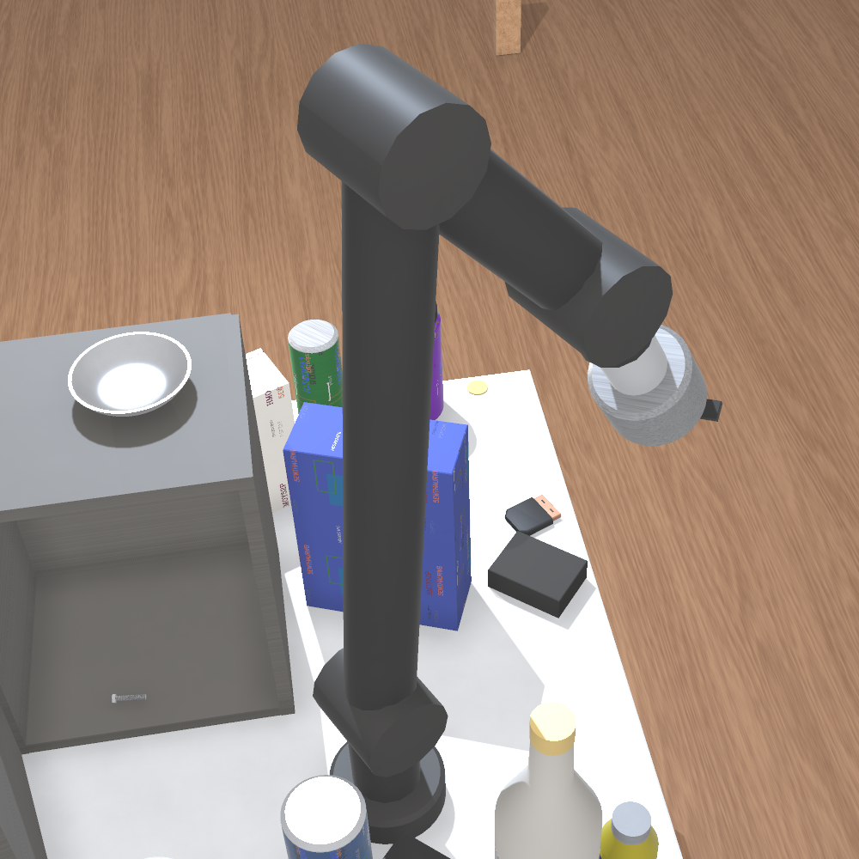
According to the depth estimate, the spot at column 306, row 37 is 12 feet from the camera.
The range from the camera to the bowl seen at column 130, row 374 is 4 feet.
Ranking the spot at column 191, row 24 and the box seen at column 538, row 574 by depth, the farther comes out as the spot at column 191, row 24.
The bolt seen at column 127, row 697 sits 4 feet from the camera.
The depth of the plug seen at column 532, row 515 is 5 feet.
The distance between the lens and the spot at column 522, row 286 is 3 feet.
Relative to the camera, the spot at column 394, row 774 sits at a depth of 4 feet.
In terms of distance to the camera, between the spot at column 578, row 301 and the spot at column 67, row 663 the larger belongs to the spot at column 67, row 663.
